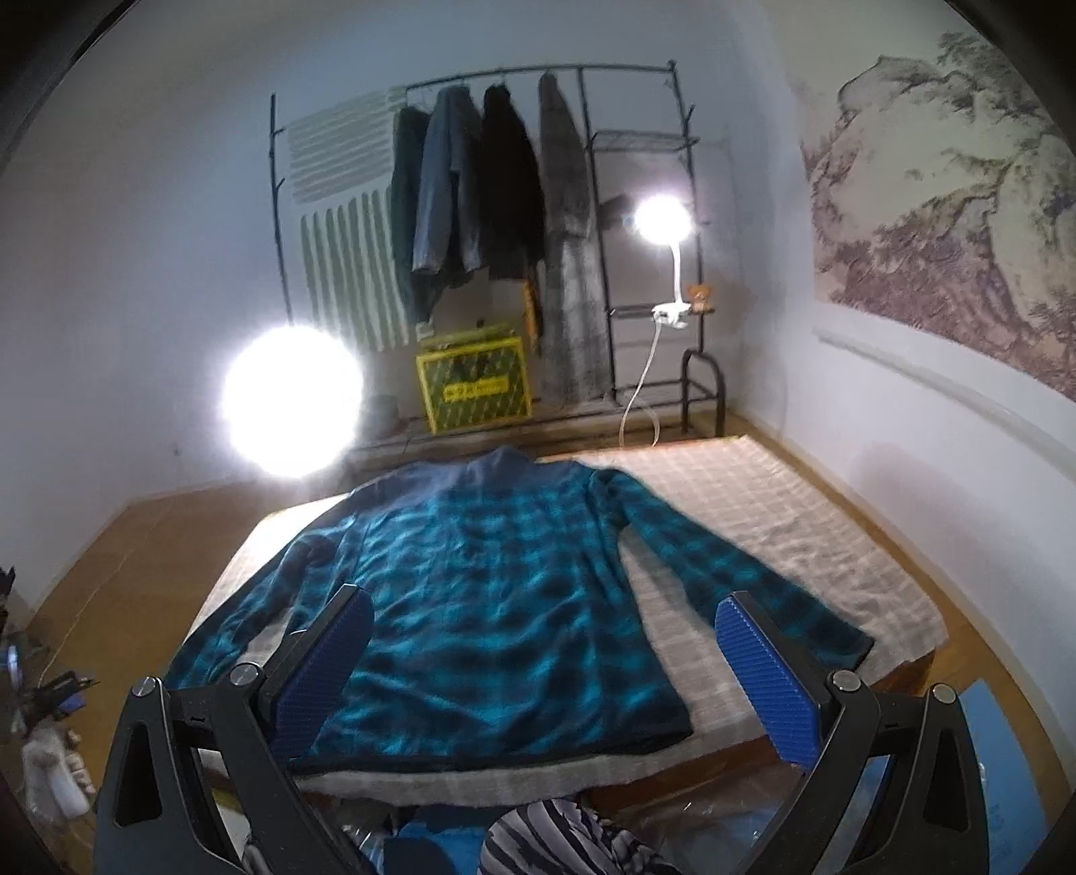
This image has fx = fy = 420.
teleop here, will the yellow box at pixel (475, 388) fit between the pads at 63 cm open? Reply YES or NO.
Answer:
YES
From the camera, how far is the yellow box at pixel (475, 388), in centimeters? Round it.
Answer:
approximately 131 cm
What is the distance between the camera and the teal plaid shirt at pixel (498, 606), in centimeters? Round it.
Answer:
approximately 52 cm
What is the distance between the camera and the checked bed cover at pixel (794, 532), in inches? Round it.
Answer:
approximately 19 in
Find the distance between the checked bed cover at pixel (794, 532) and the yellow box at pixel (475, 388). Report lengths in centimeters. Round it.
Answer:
approximately 106 cm
